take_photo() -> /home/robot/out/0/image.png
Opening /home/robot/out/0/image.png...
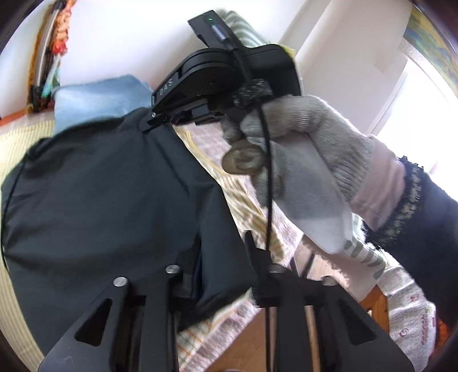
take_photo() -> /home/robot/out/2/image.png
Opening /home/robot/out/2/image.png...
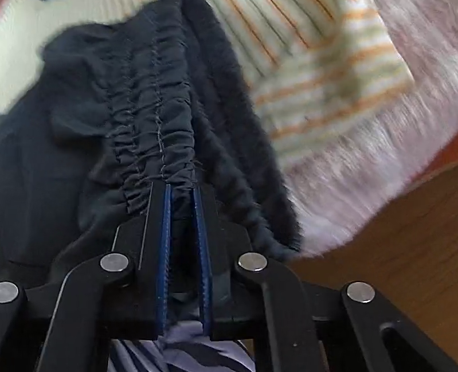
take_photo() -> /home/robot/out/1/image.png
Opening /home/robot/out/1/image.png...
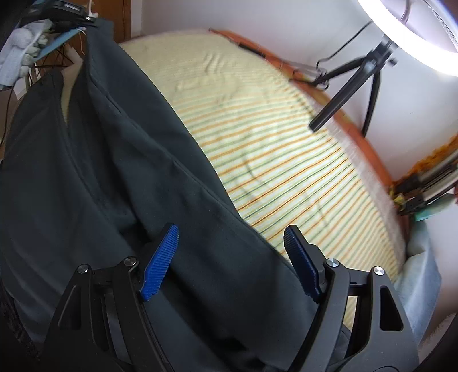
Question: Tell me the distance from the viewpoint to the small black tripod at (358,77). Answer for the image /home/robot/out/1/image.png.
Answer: ~17.8 centimeters

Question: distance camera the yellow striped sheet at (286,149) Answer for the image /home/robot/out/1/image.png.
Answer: ~20.0 centimeters

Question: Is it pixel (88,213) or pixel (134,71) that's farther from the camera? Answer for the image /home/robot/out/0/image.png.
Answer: Pixel (134,71)

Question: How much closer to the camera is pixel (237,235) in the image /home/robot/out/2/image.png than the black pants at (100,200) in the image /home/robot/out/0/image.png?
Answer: 4.7 centimeters

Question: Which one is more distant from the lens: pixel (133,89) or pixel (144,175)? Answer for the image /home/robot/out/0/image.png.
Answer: Pixel (133,89)

